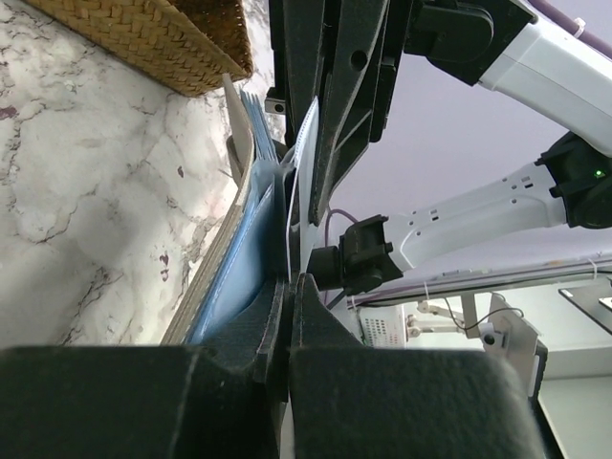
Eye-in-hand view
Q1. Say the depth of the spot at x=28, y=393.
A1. 1.2 in

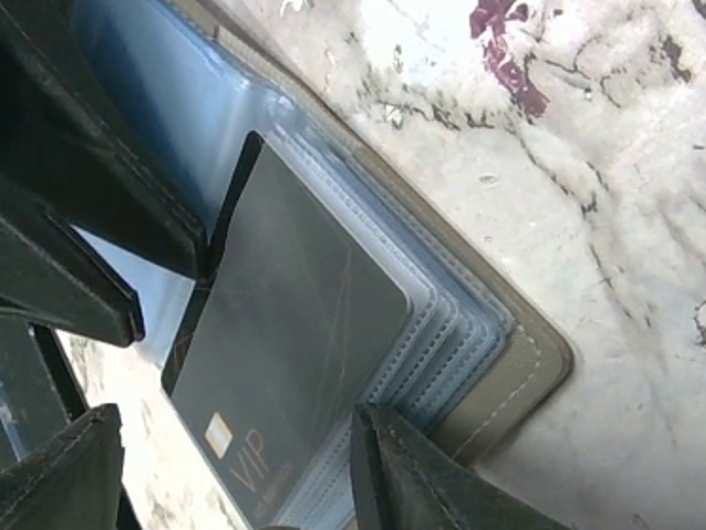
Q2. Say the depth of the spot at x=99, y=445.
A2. 4.8 in

